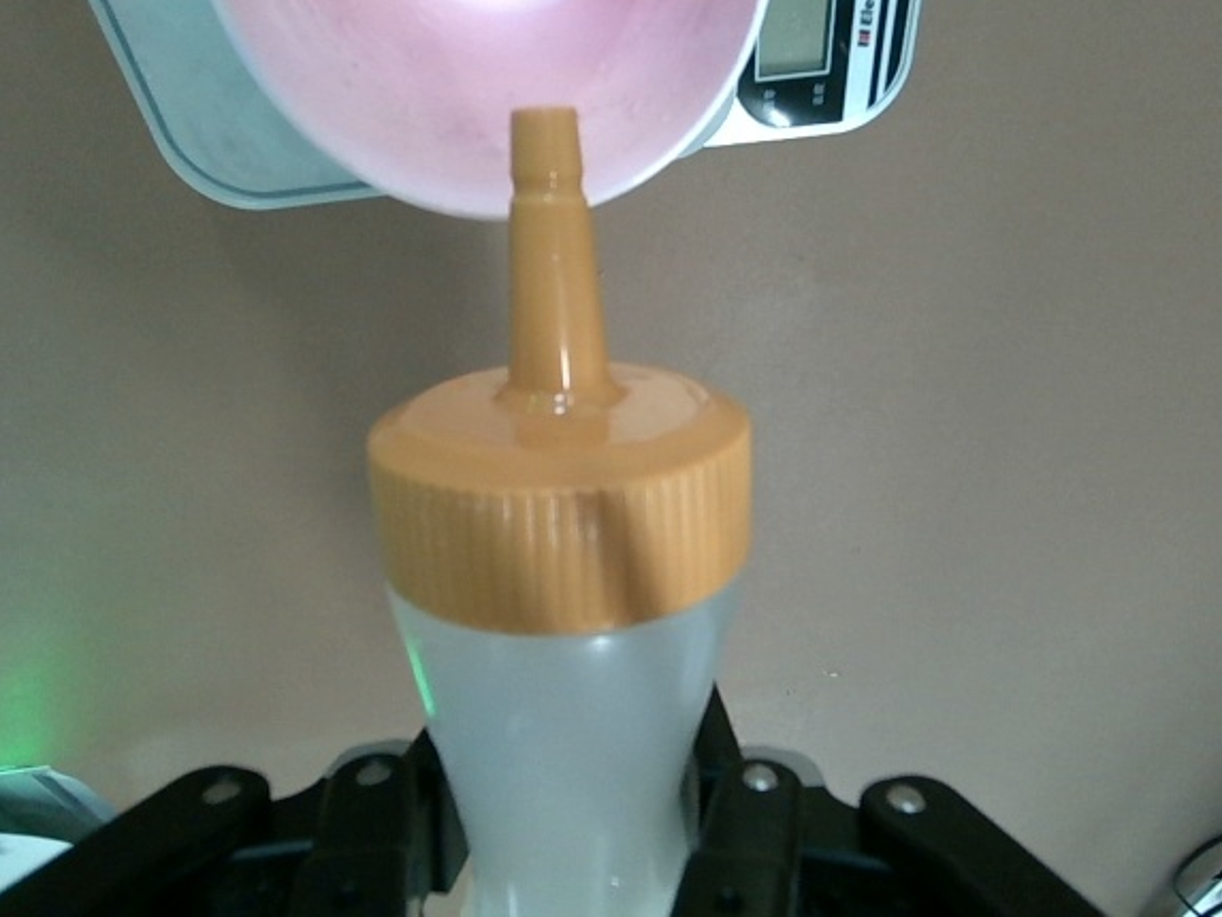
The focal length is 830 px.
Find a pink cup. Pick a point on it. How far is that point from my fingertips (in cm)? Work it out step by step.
Where the fingertips would meet: at (594, 709), depth ≈ 16.4 cm
Pink cup: at (395, 20), depth ≈ 15.9 cm
Forward = object depth − fingertip depth = 15.9 − 16.4 = -0.5 cm
Right of the fingertips ≈ -3.9 cm
Down from the fingertips ≈ -13.5 cm
Distance = √(forward² + right² + down²) = √((-0.5)² + (-3.9)² + (-13.5)²) = 14.1 cm
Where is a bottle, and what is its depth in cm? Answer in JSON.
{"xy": [561, 491], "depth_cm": 8.4}
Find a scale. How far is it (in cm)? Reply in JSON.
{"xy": [826, 69], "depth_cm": 23.1}
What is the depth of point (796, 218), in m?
0.285
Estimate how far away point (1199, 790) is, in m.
0.700
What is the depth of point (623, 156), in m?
0.139
